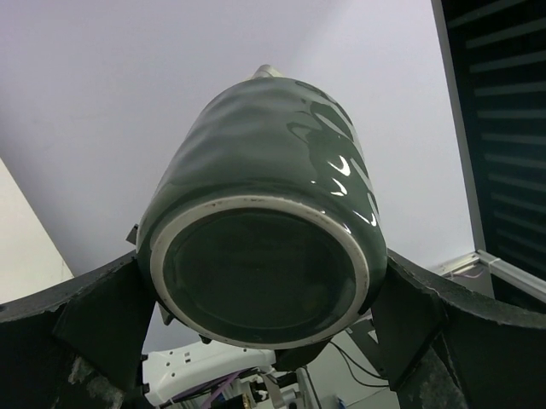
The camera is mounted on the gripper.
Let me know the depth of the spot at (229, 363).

About 48.7 centimetres from the camera.

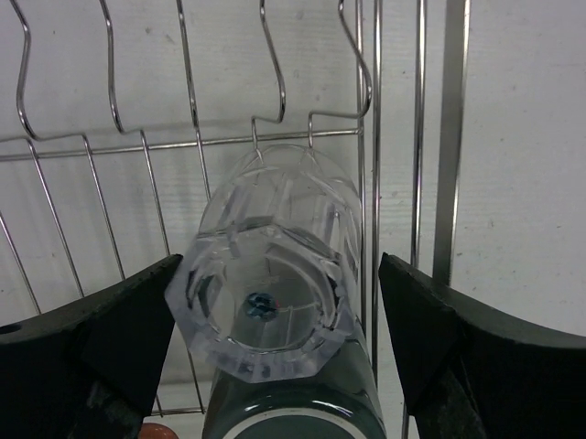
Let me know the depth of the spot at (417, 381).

About 11.0 centimetres from the camera.

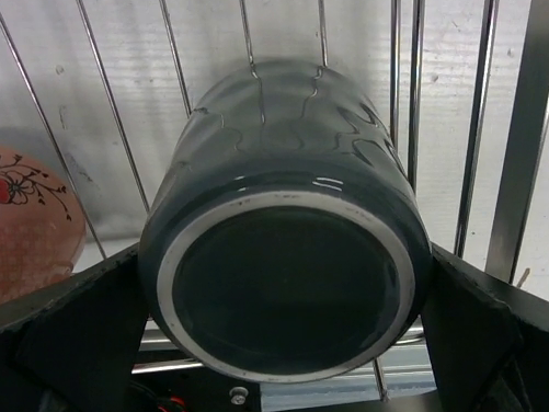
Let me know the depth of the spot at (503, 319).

About 7.9 centimetres from the camera.

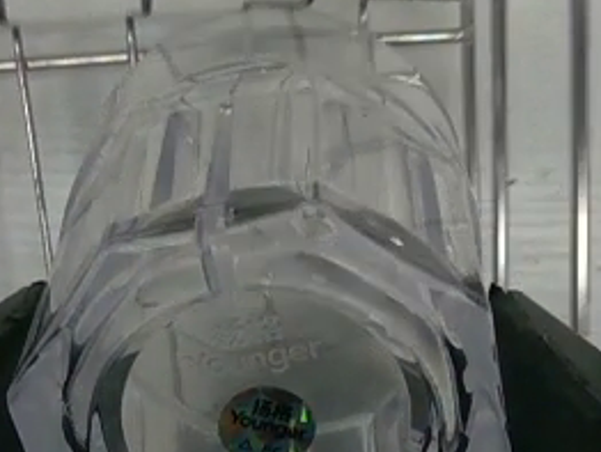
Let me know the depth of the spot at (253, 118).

About 13.8 centimetres from the camera.

